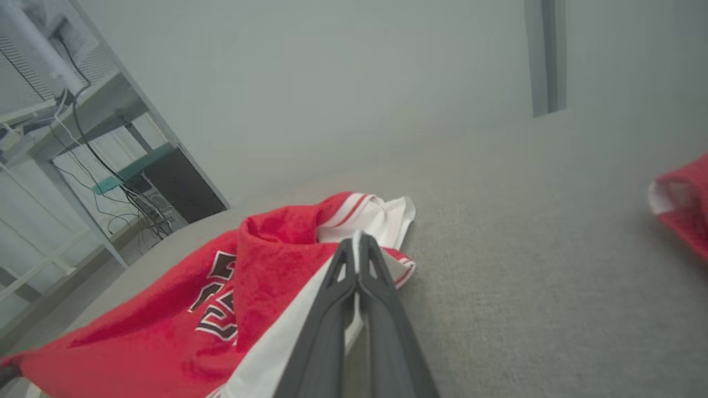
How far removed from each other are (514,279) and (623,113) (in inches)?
10.39

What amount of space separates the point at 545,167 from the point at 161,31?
885 millimetres

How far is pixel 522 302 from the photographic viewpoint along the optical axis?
0.164 meters

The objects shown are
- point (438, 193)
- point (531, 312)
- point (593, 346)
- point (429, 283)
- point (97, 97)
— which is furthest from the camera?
point (97, 97)

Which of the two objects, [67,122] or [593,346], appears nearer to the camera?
[593,346]

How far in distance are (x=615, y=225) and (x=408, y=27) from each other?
565 millimetres

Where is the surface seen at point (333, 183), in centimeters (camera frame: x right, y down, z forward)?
(-3.1, -6.1, 43.6)

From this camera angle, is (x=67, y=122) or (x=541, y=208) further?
(x=67, y=122)

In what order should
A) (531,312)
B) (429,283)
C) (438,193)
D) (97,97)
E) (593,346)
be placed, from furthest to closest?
(97,97)
(438,193)
(429,283)
(531,312)
(593,346)

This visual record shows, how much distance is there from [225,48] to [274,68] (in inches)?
5.04

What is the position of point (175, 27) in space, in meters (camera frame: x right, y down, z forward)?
(-0.436, -0.478, 0.648)

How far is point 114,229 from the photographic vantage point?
189.6 cm

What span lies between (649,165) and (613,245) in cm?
10.1

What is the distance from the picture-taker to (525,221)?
0.210m

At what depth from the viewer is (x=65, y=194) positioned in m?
1.241

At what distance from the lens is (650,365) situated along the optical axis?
11.9 centimetres

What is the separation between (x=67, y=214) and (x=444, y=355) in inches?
100.10

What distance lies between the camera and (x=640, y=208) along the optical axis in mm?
180

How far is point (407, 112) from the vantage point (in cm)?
66.6

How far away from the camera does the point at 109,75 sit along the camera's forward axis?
2.528 feet

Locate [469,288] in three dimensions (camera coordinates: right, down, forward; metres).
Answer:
(0.079, 0.046, 0.185)

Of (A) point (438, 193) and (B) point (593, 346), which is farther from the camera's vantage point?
(A) point (438, 193)

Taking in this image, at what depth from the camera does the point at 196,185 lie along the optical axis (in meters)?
1.670
